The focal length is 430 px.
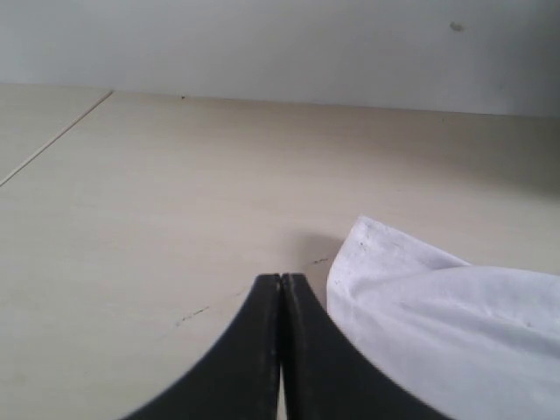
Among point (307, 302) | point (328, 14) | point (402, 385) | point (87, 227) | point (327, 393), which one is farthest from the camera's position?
point (328, 14)

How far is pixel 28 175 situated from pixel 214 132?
228 mm

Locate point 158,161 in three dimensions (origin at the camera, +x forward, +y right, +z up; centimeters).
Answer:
(52.5, -14.5, 3.6)

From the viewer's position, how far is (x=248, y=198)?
462 mm

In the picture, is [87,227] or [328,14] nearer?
[87,227]

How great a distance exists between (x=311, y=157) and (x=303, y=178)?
0.050 m

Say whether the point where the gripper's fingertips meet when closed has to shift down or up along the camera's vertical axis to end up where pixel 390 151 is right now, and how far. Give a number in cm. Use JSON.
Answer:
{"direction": "up", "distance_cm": 8.1}

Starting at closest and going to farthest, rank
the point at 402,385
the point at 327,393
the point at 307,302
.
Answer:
the point at 327,393 → the point at 307,302 → the point at 402,385

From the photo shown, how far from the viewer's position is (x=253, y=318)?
90mm

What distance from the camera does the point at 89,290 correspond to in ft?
1.153

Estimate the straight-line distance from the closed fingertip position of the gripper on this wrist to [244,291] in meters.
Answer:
0.239

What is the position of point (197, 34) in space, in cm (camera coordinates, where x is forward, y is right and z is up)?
(63.7, -11.9, 23.0)

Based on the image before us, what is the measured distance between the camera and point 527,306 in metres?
0.340

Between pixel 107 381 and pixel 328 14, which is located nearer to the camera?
pixel 107 381

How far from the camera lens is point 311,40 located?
2.030 feet

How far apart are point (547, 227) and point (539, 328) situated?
0.444 feet

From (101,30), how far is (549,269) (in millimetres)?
649

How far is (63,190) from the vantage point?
471mm

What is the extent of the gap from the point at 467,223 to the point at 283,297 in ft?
1.232

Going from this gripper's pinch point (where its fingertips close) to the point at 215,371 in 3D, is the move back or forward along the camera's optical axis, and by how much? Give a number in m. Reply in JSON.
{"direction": "back", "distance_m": 0.048}

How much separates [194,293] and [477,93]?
0.504m

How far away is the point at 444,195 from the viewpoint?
0.467 meters

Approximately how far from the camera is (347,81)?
645 millimetres

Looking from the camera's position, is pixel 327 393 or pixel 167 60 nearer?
pixel 327 393

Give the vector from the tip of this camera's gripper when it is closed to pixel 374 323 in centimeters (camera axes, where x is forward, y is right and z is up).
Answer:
(20.6, 7.1, -6.8)

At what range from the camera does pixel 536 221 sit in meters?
0.429

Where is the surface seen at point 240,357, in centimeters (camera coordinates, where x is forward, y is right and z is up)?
(7.6, -0.7, -2.9)
